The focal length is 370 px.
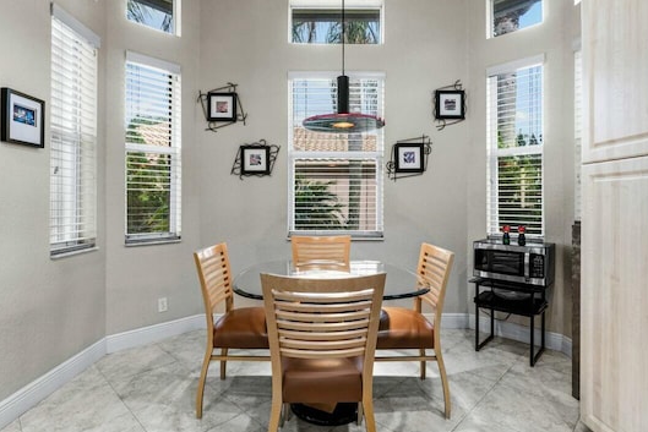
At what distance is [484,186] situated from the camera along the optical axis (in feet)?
12.0

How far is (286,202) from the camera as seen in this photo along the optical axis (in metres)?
3.77

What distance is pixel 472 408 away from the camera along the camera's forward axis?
2.32 m

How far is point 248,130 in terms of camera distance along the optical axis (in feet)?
12.2

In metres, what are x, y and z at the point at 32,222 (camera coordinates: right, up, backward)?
(-1.86, -0.04, -2.41)

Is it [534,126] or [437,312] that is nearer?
[437,312]

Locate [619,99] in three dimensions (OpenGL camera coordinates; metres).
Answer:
(1.36, 0.54, -1.70)

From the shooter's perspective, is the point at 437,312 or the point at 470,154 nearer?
the point at 437,312

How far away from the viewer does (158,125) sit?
3.49m

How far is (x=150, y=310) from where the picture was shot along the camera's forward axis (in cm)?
344

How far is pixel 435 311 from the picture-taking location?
2.21m

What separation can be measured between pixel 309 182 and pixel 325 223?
0.45 meters

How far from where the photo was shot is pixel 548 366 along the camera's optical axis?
291 centimetres

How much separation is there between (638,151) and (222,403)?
2.61 meters

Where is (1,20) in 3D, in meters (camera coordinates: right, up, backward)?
(-1.83, 1.11, -2.13)

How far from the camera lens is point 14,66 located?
7.32 ft

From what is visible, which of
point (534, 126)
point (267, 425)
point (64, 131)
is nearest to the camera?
point (267, 425)

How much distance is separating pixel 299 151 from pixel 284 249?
1005 millimetres

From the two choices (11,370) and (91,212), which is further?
(91,212)

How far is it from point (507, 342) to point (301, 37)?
3566 mm

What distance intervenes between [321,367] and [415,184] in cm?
246

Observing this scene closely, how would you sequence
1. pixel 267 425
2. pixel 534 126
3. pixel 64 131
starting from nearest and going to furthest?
pixel 267 425 < pixel 64 131 < pixel 534 126

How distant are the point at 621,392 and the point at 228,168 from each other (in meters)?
3.34
